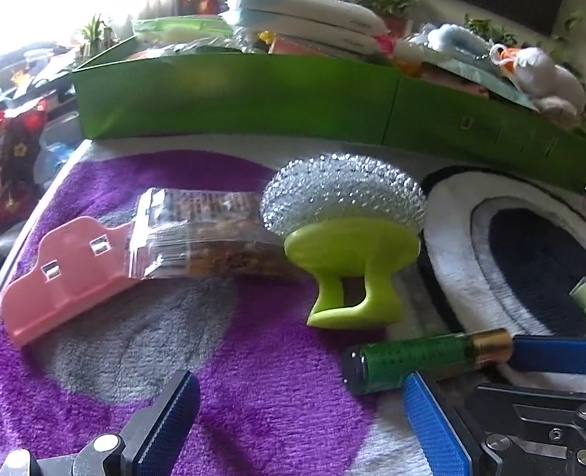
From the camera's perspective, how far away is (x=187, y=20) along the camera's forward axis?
1.014ft

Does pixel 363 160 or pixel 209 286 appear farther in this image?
pixel 209 286

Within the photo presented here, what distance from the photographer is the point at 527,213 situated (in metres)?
0.234

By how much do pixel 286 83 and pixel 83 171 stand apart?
166 millimetres

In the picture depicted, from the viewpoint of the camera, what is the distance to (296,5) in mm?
241

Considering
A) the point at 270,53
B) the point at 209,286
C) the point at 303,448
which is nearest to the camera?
the point at 303,448

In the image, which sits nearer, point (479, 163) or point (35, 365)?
point (35, 365)

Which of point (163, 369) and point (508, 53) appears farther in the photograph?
point (508, 53)

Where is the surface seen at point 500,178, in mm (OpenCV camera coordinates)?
(192, -62, 270)

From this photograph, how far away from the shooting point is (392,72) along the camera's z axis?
23.2cm

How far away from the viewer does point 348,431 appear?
4.33 inches

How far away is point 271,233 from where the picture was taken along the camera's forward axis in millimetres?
162

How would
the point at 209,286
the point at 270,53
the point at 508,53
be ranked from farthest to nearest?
the point at 508,53 → the point at 270,53 → the point at 209,286

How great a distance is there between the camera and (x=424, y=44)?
33.9 centimetres

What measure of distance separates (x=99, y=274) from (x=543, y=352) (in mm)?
214

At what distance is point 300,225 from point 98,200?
0.489 feet

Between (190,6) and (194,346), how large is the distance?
2581mm

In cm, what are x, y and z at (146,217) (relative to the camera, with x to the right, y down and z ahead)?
(-7.1, -1.2, 15.4)

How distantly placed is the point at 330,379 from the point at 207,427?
0.052 metres

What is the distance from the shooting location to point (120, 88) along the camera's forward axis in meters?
0.231

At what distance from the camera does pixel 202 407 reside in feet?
0.369

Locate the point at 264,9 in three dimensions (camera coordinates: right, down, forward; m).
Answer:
(-0.026, -0.196, 0.239)
